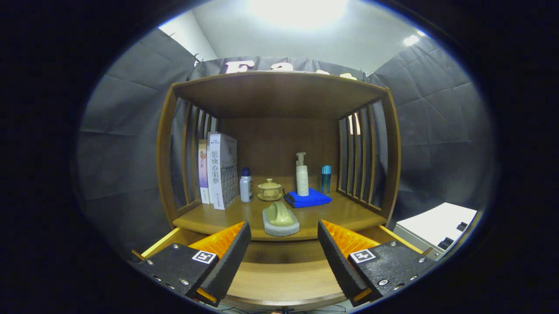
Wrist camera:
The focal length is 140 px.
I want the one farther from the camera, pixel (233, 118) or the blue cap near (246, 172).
pixel (233, 118)
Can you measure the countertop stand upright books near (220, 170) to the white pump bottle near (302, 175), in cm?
~28.0 centimetres
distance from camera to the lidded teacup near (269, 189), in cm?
~46.3 centimetres
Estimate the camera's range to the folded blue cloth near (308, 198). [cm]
~44.5 centimetres
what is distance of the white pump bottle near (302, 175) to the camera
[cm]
~50.7 centimetres
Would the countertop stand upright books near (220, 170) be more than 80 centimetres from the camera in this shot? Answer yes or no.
no
